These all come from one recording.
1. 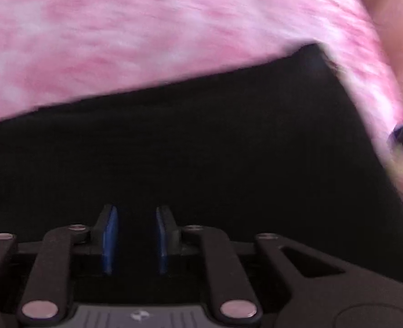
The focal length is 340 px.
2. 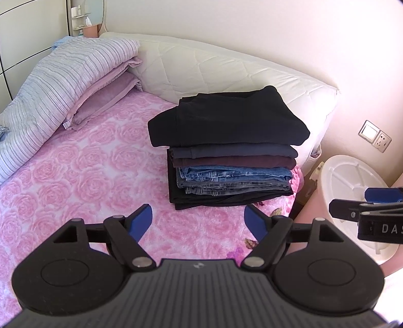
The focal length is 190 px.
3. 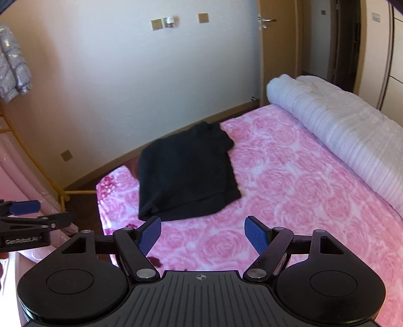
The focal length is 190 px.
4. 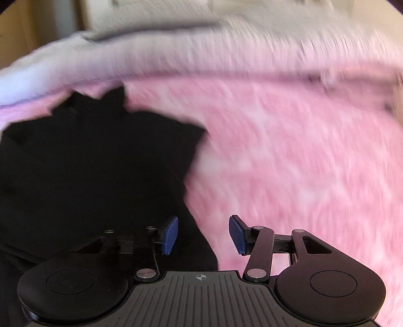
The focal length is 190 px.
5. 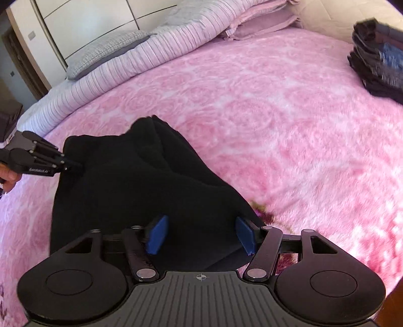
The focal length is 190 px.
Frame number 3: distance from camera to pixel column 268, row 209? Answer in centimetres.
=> 49.8
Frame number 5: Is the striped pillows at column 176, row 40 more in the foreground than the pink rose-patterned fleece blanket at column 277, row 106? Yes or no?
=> no
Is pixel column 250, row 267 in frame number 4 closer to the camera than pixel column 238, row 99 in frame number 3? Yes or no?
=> yes
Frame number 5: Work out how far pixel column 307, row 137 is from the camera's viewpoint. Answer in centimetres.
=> 24.0
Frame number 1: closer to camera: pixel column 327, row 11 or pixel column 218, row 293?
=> pixel column 218, row 293
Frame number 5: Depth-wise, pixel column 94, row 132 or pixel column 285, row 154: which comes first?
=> pixel column 285, row 154
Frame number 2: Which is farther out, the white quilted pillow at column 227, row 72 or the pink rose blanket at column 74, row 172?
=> white quilted pillow
